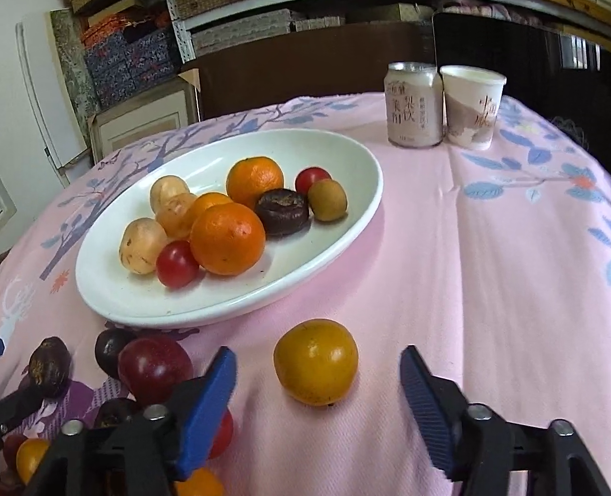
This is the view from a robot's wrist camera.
Which of the spot at (400, 142) and the spot at (227, 374) is at the greater distance from the camera? -> spot at (400, 142)
Is the spot at (420, 454) or the spot at (507, 205) the nearer one? -> spot at (420, 454)
how far is it the spot at (367, 459) to the spot at (227, 374)
In centimetres, please. -> 6.8
Farther one, the spot at (217, 272) or the spot at (367, 459)? -> spot at (217, 272)
